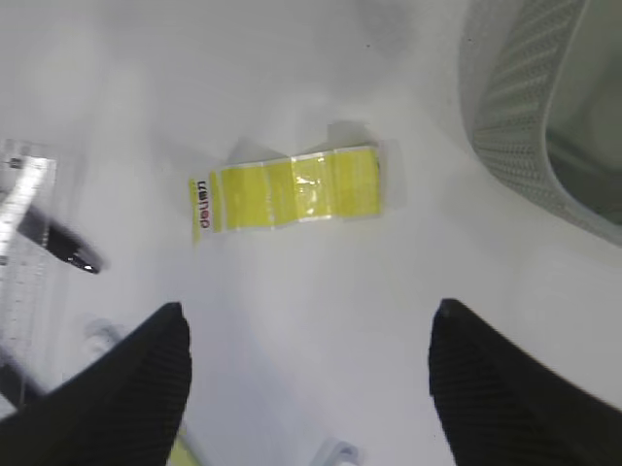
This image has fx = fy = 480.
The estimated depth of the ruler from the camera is 25.4 centimetres.
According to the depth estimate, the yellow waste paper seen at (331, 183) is 26.0 centimetres from the camera.
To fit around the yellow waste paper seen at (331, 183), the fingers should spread 3.6 centimetres.
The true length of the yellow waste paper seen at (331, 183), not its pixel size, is 9.9 centimetres.
